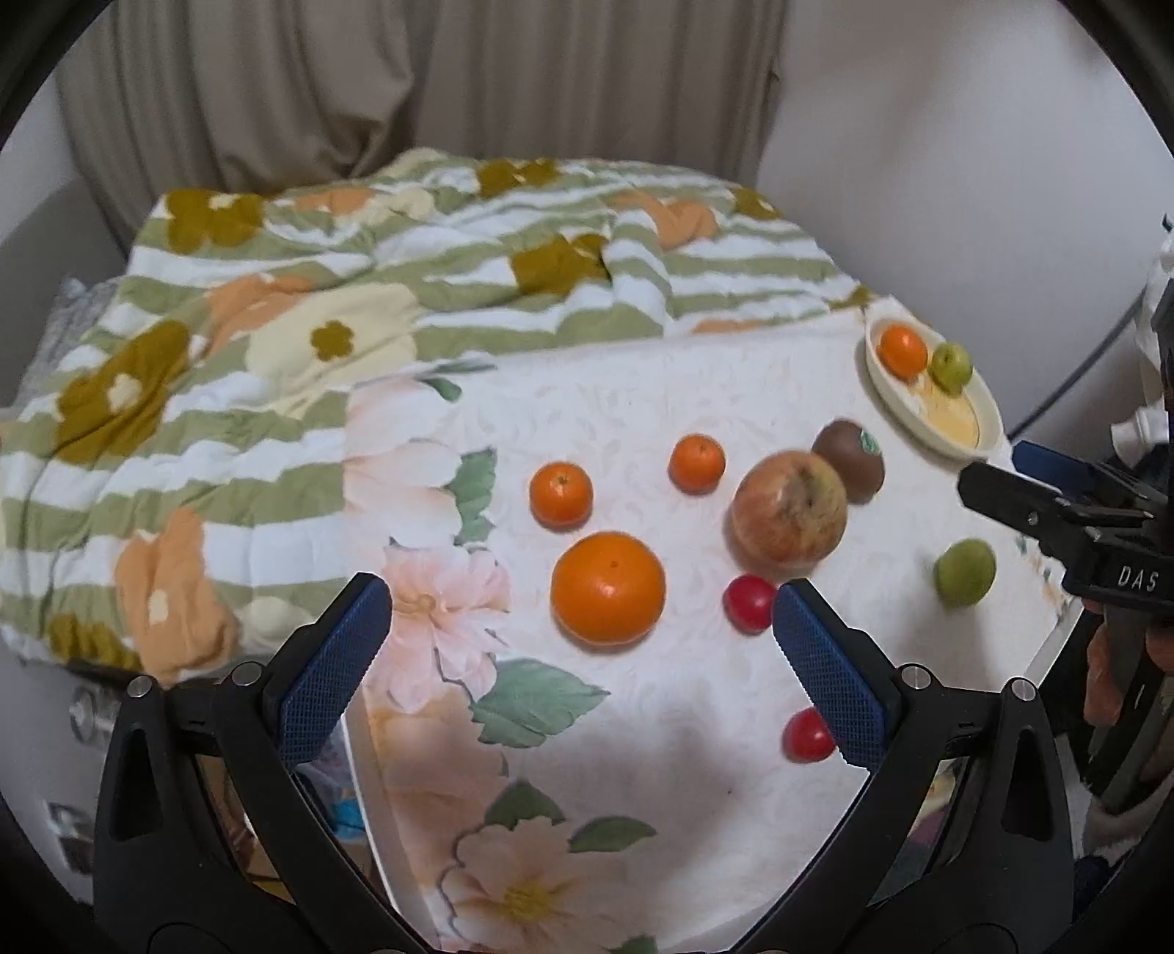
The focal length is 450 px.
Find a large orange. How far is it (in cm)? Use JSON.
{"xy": [609, 588], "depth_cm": 20.4}
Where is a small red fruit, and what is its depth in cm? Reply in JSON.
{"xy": [748, 601], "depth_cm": 23.0}
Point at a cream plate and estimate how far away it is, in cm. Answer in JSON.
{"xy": [894, 392], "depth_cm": 33.4}
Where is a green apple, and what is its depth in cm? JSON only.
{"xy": [952, 369], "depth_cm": 37.2}
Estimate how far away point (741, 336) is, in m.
0.41
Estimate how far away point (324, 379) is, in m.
0.56
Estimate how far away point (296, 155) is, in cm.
82.4
